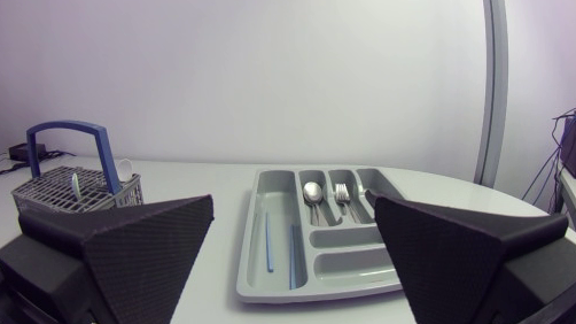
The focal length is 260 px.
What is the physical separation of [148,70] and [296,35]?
494 millimetres

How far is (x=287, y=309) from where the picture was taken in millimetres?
277

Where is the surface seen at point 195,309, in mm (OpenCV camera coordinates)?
(-112, 181, 266)

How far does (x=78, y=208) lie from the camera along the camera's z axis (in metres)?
0.243

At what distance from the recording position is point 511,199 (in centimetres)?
47.3

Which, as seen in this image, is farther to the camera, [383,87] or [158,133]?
[158,133]

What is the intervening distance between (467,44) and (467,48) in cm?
1.7

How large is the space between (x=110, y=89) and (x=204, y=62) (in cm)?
38.7

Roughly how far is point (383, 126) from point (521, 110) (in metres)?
0.694

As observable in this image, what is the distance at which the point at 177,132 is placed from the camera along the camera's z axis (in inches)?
31.40

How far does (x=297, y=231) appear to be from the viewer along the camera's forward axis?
43.7 cm

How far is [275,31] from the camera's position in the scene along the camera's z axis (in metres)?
0.697

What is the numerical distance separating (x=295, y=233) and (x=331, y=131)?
1.417 ft

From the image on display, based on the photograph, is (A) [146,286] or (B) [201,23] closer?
(A) [146,286]

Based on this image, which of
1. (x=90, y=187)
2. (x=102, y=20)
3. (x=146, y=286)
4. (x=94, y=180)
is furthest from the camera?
(x=102, y=20)

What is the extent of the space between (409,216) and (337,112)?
2.375 feet

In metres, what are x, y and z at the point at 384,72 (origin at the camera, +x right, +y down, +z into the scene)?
(0.298, -0.269, 0.729)

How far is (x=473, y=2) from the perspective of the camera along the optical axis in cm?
63.0

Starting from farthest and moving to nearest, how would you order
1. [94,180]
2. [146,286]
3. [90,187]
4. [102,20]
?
1. [102,20]
2. [94,180]
3. [90,187]
4. [146,286]

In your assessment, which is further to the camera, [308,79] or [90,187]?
[308,79]

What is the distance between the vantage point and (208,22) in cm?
68.7

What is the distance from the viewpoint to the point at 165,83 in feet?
2.452

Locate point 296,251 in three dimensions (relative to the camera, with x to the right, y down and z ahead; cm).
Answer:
(1.2, 13.8, 38.7)
